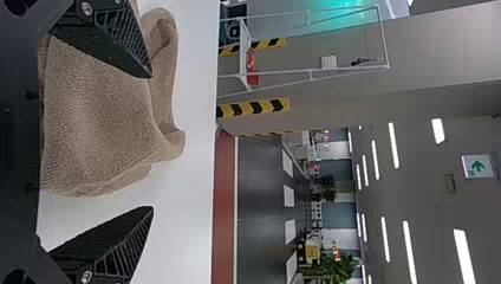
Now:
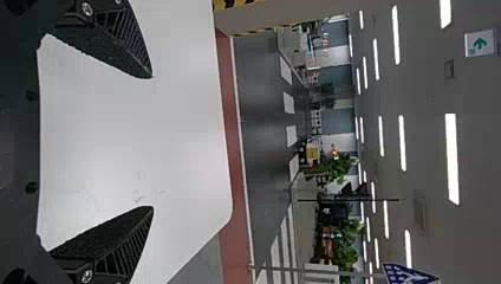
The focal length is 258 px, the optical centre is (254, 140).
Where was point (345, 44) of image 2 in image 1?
[345, 140]
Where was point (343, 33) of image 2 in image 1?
[343, 130]
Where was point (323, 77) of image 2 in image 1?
[323, 169]
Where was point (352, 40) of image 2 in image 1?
[351, 137]
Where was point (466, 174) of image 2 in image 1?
out of view
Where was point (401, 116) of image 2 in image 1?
[405, 222]
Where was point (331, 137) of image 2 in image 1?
[332, 232]
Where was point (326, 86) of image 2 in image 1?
[327, 179]
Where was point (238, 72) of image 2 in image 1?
[239, 169]
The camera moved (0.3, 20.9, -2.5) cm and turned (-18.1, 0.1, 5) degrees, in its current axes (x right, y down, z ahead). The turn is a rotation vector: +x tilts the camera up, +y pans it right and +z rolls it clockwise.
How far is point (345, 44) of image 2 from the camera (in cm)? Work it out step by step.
In image 1: (345, 140)
Lens distortion: small
Without the rotation = (345, 140) rotated by (18.1, -0.1, -5) degrees = (346, 47)
Disparity in y = 47 - 44 = 3 px, too small to triangulate
Estimated depth: about 1124.0 cm
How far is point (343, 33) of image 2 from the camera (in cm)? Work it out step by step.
In image 1: (343, 130)
Lens distortion: small
Without the rotation = (343, 130) rotated by (18.1, -0.1, -5) degrees = (344, 36)
Disparity in y = 36 - 33 = 3 px, too small to triangulate
Estimated depth: about 1103.6 cm
